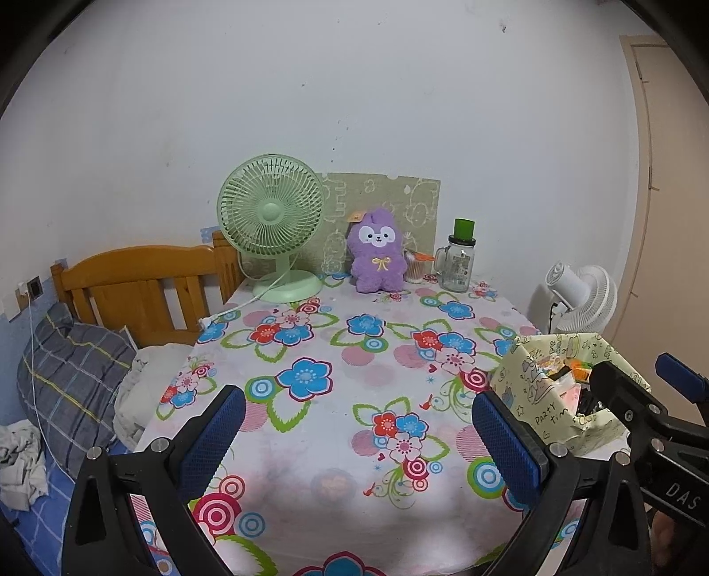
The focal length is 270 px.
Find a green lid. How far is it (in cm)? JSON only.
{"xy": [464, 227], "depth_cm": 62.5}
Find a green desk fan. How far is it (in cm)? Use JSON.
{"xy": [269, 204], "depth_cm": 46.6}
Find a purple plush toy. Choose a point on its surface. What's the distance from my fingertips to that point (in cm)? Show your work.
Where the fingertips would meet: pixel (356, 381), depth ≈ 13.1 cm
Purple plush toy: pixel (375, 239), depth ≈ 66.0 cm
Ahead = object depth - fingertip depth = 66.0 - 13.1 = 52.9 cm
Right of the fingertips ≈ 4.5 cm
Down from the fingertips ≈ -21.0 cm
Total distance = √(ahead² + right² + down²) = √(52.9² + 4.5² + (-21.0)²) = 57.1 cm
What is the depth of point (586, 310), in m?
0.662
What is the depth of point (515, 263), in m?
0.827
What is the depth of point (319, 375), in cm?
40.0
